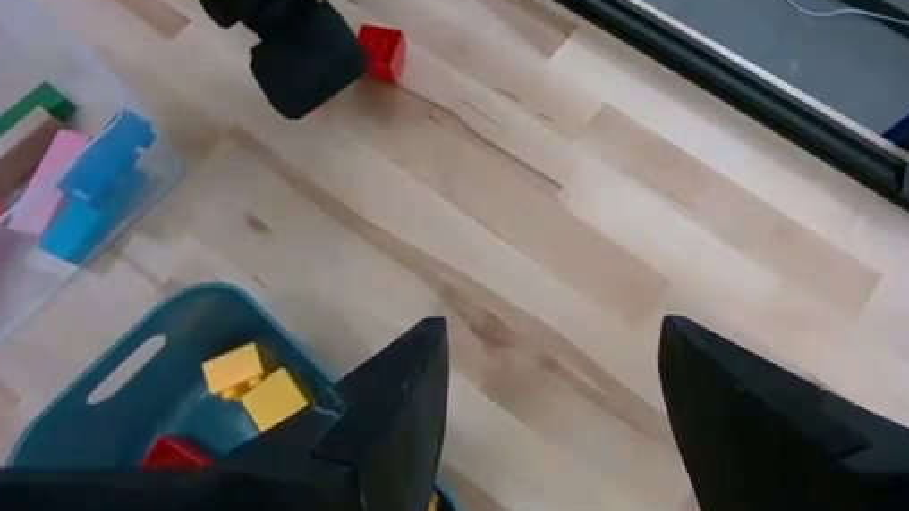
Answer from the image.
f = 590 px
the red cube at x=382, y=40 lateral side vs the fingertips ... Left
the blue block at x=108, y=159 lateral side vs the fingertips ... Left
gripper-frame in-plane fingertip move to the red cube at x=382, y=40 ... Left: 105 mm; up: 48 mm
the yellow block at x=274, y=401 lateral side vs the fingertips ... Left
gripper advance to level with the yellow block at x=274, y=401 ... 182 mm
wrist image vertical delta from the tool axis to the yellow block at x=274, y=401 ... Down: 142 mm
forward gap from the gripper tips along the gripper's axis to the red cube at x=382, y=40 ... 352 mm
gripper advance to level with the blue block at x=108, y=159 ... 263 mm
